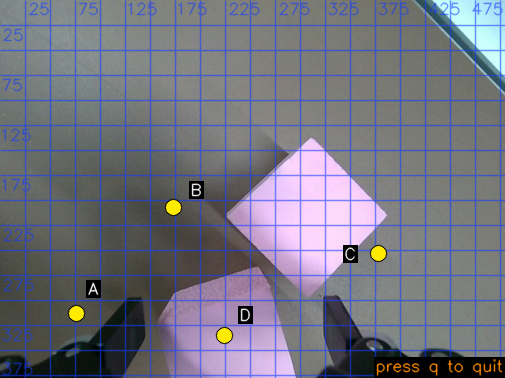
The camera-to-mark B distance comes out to 8.2 inches.
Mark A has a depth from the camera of 7.8 inches.
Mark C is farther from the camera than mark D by 2.8 inches.
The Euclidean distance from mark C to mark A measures 8.3 inches.
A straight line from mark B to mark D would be 3.7 inches long.
